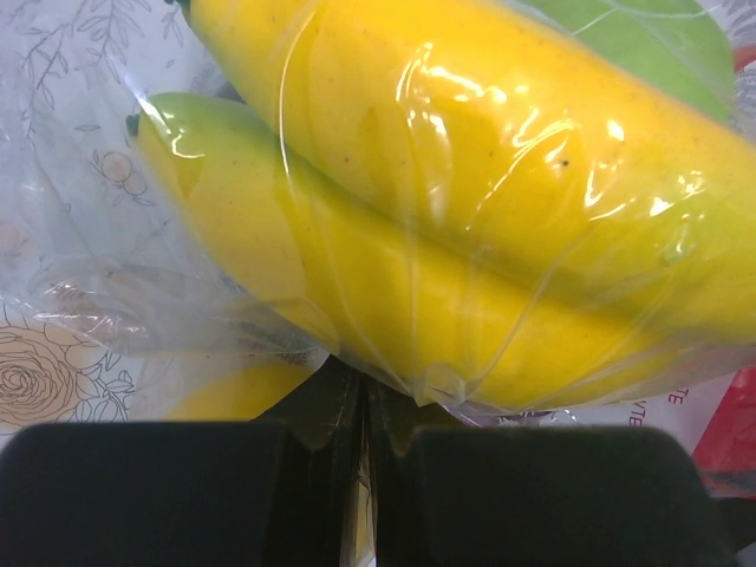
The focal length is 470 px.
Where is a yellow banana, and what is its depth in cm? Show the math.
Pixel: (474, 123)
Edges: (432, 239), (541, 24)
Span in pixels = sqrt((541 - 432)**2 + (239 - 24)**2) = 241 px
Real span ~ 4.0 cm
Distance = focal length * real span / span in pixels = 470 * 4.0 / 241 = 7.8 cm
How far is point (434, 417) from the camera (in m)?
0.081
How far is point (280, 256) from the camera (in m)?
0.096
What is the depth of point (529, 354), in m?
0.090
